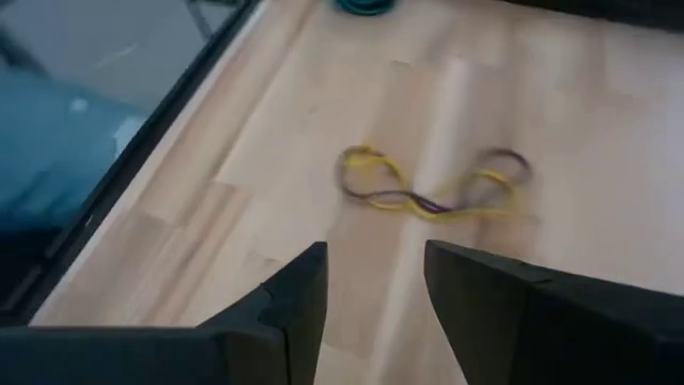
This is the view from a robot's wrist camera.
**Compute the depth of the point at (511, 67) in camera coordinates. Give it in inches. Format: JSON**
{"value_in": 11.5}

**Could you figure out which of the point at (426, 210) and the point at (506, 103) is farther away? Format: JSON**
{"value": "point at (506, 103)"}

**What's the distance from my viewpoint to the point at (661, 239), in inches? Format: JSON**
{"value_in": 8.6}

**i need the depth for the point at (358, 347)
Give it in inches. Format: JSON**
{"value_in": 7.3}

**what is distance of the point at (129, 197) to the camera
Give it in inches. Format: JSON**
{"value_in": 9.0}

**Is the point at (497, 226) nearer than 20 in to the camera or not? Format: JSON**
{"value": true}

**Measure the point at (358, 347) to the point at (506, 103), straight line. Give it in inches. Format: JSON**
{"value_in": 8.4}

